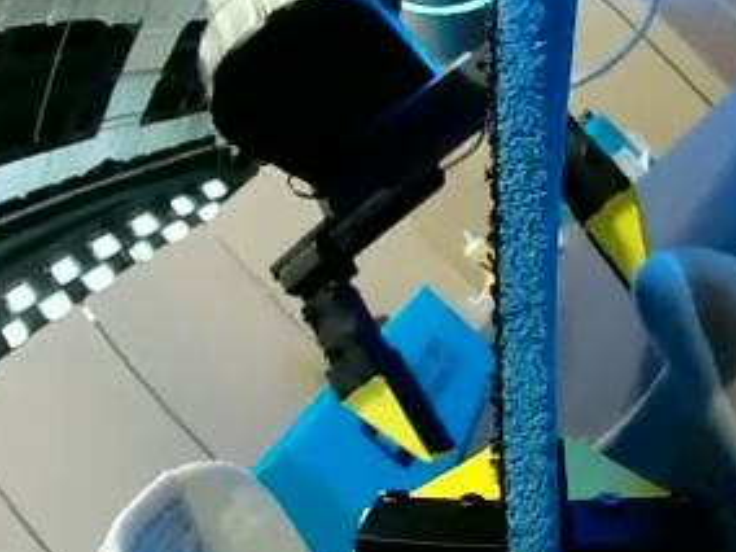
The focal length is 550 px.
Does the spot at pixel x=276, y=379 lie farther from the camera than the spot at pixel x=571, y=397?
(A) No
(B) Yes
B
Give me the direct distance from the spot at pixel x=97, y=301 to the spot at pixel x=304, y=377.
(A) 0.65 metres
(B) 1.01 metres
B
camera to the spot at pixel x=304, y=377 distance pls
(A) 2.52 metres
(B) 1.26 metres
A
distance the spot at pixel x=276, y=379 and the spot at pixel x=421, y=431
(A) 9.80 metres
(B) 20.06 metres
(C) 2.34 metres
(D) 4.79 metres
C
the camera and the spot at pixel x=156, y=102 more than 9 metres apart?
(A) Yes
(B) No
B
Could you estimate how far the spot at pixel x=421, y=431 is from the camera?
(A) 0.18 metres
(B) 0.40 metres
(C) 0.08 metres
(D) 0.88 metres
A
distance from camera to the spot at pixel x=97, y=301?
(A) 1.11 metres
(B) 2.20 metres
B
